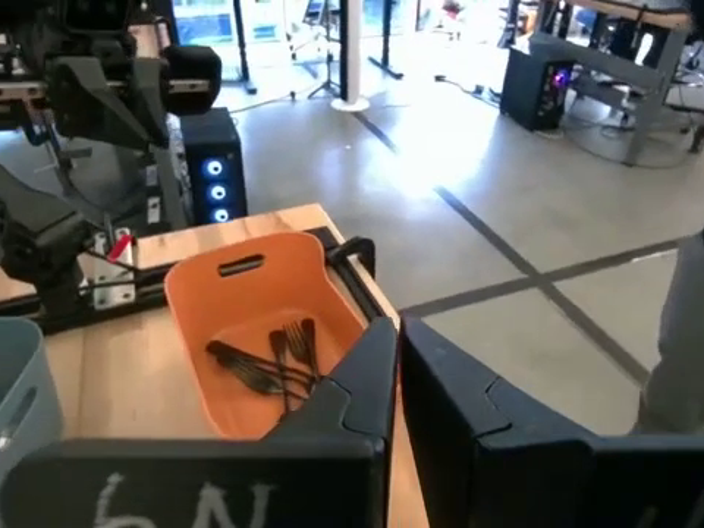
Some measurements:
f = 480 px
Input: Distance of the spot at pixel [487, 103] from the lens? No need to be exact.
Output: 4.02 m or so.
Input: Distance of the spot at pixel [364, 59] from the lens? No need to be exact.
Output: 5.00 m or so.
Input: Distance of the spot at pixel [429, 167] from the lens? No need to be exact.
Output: 3.03 m or so.
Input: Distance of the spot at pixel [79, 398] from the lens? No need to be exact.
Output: 0.54 m or so.
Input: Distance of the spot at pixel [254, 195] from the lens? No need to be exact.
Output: 2.74 m or so.
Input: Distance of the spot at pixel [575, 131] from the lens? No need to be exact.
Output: 3.52 m or so.
